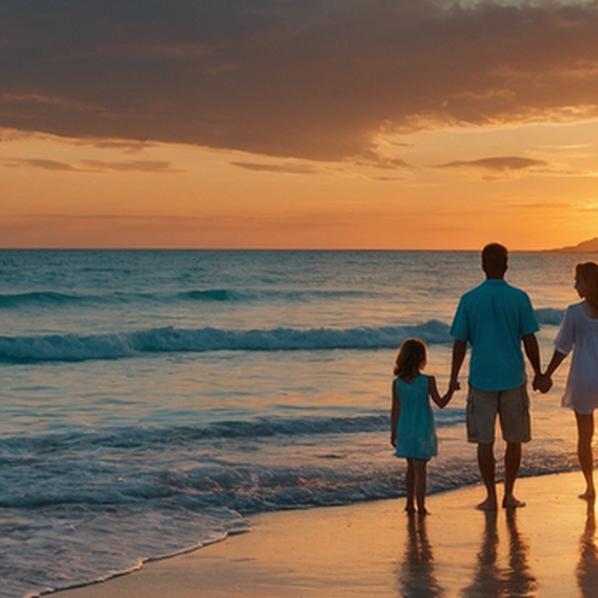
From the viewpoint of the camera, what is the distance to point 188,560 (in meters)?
6.58

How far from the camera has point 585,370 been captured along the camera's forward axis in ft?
27.5

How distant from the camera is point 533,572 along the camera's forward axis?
20.3ft

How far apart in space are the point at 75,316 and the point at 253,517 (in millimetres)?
30161

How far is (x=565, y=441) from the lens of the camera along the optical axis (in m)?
11.7

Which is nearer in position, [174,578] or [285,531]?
[174,578]

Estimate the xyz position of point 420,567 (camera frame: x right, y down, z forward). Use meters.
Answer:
(0.78, 1.74, 6.35)

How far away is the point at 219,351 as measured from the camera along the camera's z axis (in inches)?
990

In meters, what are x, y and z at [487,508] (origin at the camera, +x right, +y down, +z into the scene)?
(1.54, 1.72, 8.06)

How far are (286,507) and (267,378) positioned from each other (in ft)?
31.5

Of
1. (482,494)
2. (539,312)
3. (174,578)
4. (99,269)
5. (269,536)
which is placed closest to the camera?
(174,578)

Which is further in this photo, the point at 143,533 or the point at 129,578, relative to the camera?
the point at 143,533

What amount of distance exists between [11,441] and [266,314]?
92.8 ft

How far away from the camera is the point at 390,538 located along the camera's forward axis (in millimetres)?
7178

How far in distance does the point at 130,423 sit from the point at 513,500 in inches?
229

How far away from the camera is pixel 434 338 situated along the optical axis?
105ft

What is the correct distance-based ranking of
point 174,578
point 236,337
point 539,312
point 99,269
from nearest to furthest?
point 174,578 < point 236,337 < point 539,312 < point 99,269

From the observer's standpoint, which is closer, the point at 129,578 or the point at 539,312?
the point at 129,578

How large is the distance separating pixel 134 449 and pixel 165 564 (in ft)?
14.3

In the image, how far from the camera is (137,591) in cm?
580

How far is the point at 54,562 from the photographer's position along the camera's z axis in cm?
646

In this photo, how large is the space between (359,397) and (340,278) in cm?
5664

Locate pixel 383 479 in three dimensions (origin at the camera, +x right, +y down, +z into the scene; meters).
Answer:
(0.81, 1.73, 9.39)
